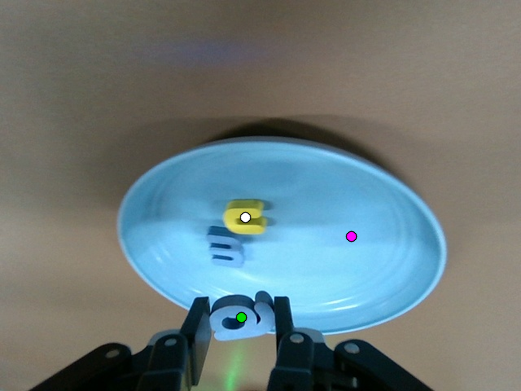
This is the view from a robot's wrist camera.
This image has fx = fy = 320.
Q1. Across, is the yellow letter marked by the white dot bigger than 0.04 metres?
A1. No.

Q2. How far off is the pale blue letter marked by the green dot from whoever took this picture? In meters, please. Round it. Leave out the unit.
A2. 0.15

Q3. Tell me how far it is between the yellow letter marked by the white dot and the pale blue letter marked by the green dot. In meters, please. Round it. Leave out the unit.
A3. 0.06

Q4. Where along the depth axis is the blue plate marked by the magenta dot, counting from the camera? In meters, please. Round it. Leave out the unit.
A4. 0.20

